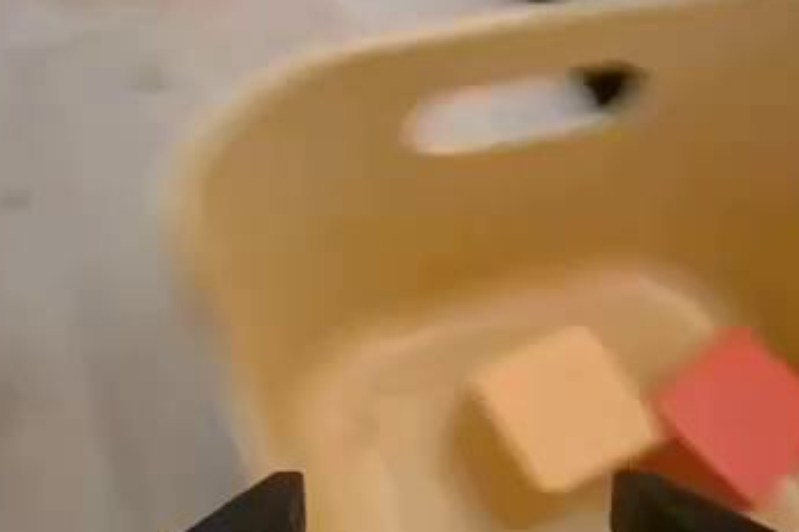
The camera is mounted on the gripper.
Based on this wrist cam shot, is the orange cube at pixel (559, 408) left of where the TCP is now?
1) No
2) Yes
1
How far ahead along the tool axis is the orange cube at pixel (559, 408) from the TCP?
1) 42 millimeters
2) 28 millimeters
1
